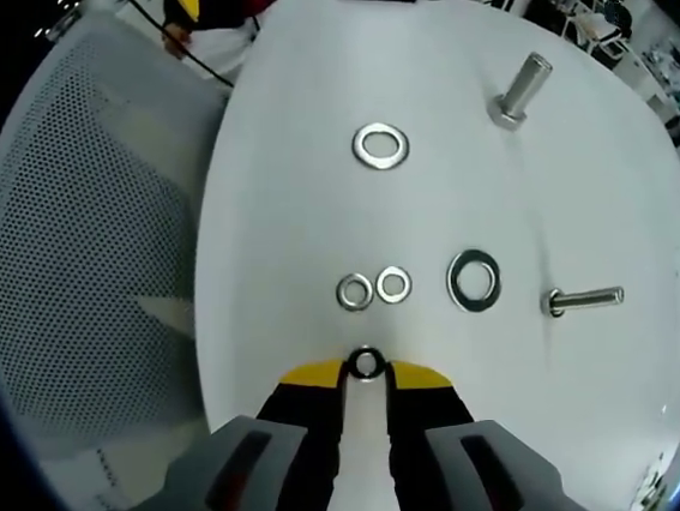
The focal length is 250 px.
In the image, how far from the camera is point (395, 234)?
137 millimetres

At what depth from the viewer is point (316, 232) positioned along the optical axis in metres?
0.139

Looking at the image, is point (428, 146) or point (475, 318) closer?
point (475, 318)

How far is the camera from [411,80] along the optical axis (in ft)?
0.532

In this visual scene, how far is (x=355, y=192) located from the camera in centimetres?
14.3

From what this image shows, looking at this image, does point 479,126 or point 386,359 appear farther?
point 479,126

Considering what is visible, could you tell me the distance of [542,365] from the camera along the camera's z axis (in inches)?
4.46

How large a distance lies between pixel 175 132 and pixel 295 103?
92mm

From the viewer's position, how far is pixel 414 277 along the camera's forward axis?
13.1 cm

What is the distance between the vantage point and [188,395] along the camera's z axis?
5.07 inches

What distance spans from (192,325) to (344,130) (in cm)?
16.2

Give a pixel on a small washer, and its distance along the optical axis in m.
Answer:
(366, 364), 0.123 m

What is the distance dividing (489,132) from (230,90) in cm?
21.7

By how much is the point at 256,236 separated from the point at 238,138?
0.257 ft

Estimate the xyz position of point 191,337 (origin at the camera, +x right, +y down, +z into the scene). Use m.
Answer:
(-0.098, 0.054, 0.140)

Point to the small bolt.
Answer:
(584, 299)

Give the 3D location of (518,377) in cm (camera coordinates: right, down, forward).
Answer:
(10.8, 7.5, 11.4)

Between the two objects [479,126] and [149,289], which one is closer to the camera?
[149,289]

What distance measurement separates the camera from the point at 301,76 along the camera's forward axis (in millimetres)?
168
